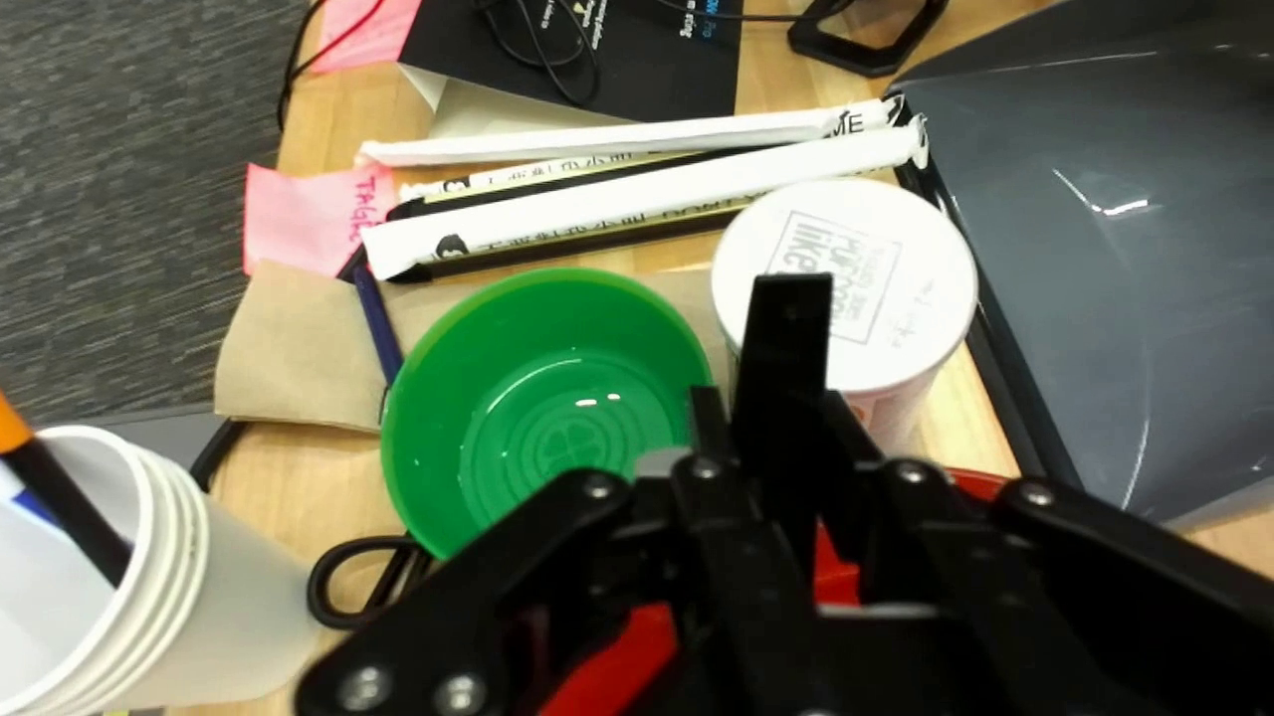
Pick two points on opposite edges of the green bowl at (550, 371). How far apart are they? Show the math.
Real span ≈ 12.0 cm
Opposite edges: (381, 459), (687, 327)
Apparent span = √((687 - 381)² + (459 - 327)²) = 333 px
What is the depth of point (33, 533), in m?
0.223
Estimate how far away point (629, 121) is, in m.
0.368
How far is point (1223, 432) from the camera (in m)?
0.262
